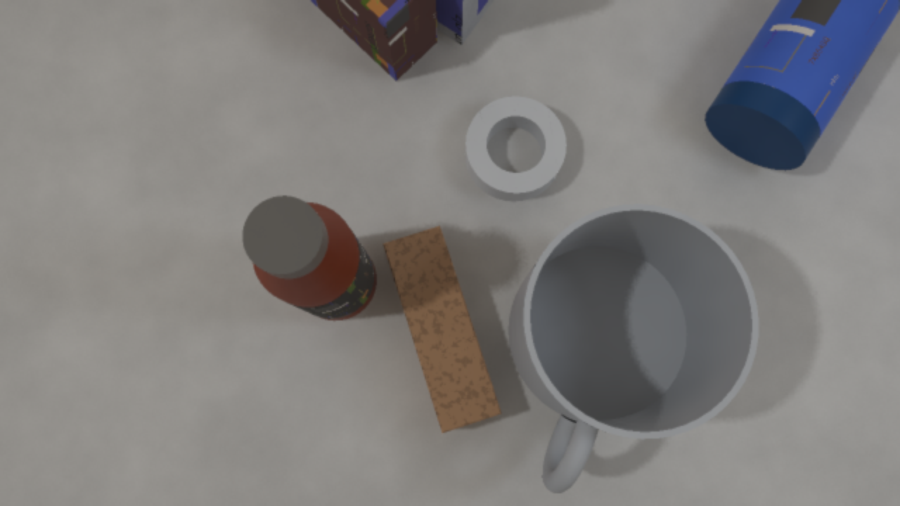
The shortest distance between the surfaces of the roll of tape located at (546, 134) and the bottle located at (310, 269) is 7.2 centimetres.
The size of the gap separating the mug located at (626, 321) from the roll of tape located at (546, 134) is 3.3 centimetres.
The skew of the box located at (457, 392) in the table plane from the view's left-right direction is 72 deg.
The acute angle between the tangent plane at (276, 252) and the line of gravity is 90 deg.
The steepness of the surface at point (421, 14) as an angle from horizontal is 90 deg.
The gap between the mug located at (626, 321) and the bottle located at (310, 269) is 7.4 centimetres.
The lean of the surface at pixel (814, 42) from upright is 81 deg.
